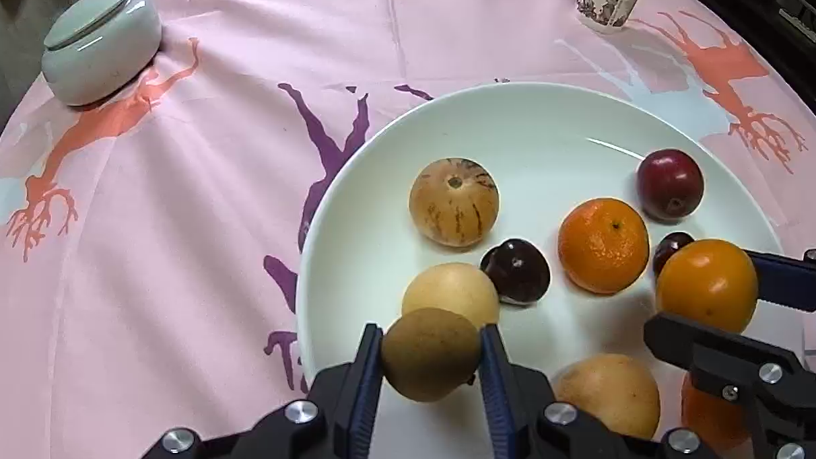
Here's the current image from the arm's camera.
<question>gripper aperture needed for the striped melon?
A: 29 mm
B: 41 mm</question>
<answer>B: 41 mm</answer>
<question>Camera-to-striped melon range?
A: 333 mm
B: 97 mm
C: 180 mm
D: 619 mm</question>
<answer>C: 180 mm</answer>
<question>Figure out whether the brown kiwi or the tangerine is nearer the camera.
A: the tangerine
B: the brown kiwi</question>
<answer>B: the brown kiwi</answer>
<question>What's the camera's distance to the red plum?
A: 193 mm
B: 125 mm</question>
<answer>A: 193 mm</answer>
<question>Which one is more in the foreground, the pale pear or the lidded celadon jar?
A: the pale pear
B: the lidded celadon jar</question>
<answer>A: the pale pear</answer>
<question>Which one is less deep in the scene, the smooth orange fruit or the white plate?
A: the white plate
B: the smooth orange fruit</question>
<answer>B: the smooth orange fruit</answer>
